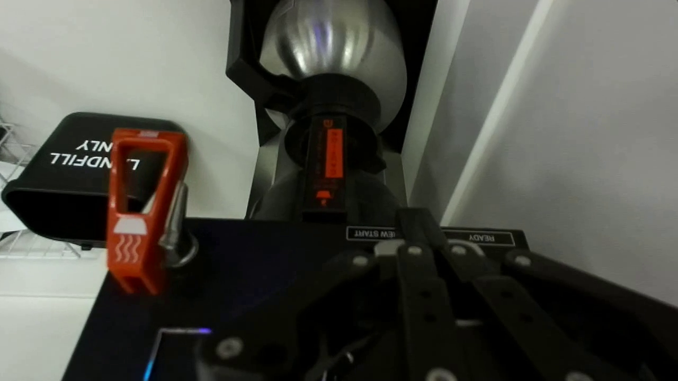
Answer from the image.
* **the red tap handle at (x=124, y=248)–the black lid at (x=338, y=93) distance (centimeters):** 26
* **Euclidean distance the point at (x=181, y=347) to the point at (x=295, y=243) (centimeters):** 7
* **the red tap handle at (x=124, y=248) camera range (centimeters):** 15
